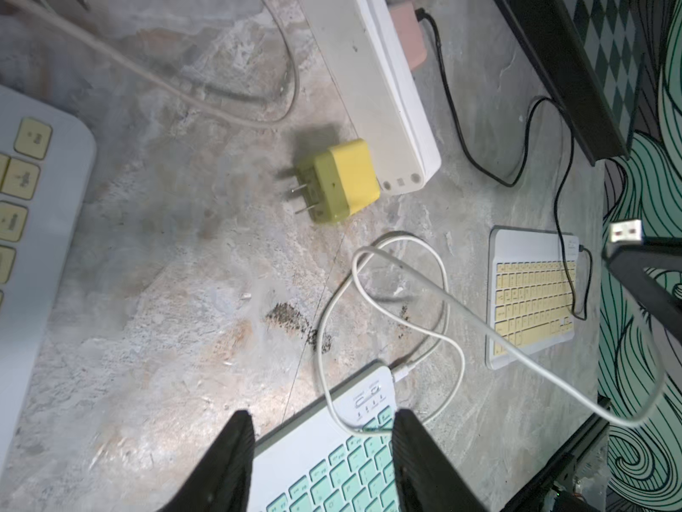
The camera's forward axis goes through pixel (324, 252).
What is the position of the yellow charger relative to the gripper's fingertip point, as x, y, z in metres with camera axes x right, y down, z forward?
(0.009, -0.099, 0.080)

